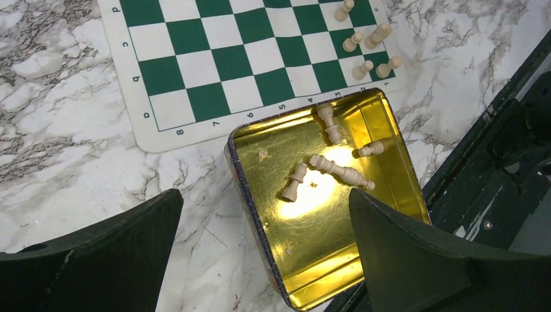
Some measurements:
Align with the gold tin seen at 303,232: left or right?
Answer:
For alignment with the gold tin seen at 303,232, the direction of travel is right.
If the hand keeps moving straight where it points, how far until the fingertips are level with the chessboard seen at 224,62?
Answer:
In the gripper's forward direction, the gap from the tips to the chessboard seen at 224,62 measures 194mm.
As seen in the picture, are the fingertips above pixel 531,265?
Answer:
Yes.
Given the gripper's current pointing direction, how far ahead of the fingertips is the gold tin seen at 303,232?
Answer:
Counting only the direction the gripper points, the gold tin seen at 303,232 is ahead of the jaw tips by 51mm.
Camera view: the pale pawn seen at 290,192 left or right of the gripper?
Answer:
Relative to my fingers, the pale pawn seen at 290,192 is on my right.
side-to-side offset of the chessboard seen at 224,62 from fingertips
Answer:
The side-to-side move that centers the gripper on the chessboard seen at 224,62 is 49mm left.
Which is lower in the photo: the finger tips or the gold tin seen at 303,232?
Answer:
In the photo, the gold tin seen at 303,232 appears lower than the finger tips.
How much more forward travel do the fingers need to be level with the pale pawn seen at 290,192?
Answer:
Along where the gripper points, the separation between its tips and the pale pawn seen at 290,192 is 77mm.
